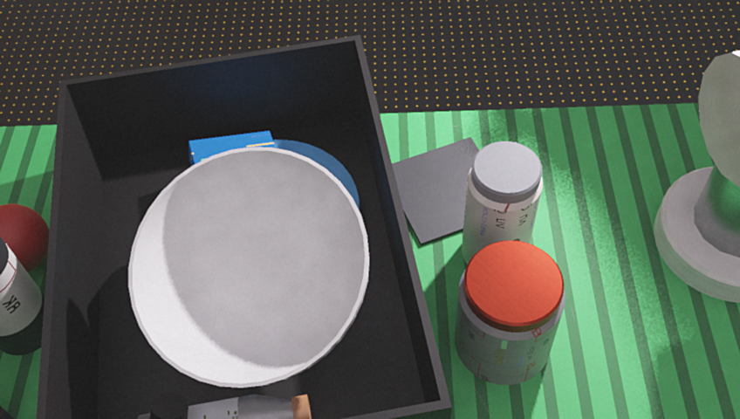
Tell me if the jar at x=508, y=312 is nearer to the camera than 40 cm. No
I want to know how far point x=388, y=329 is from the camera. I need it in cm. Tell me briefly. 75.6 cm or so.
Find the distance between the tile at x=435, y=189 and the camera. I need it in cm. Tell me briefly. Close to 84.5 cm.
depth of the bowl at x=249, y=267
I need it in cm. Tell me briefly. About 71.8 cm.
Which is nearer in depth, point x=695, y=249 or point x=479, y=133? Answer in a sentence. That would be point x=695, y=249.
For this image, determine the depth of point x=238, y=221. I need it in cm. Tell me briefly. Around 72.5 cm.
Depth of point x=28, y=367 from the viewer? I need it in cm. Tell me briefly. 75.3 cm, roughly.
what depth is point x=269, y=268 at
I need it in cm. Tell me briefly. Estimated at 71.5 cm.
